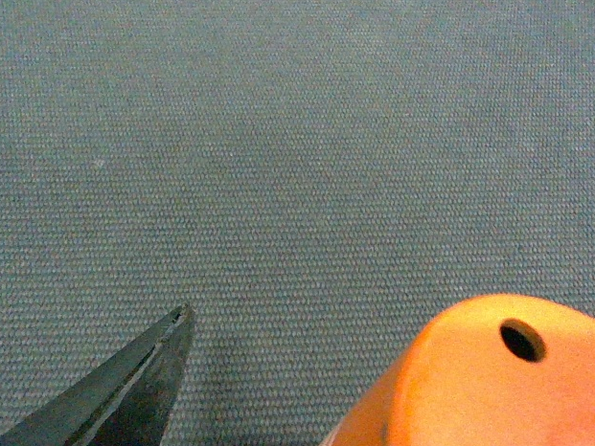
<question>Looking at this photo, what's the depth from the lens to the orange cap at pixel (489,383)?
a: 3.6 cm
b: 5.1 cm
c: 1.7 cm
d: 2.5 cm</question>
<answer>b</answer>
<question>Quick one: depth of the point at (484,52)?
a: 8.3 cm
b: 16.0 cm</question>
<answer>b</answer>
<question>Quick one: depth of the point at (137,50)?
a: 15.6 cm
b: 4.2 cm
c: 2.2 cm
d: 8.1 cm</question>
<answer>a</answer>
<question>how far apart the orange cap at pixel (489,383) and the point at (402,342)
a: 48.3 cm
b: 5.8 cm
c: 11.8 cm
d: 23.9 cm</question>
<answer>b</answer>
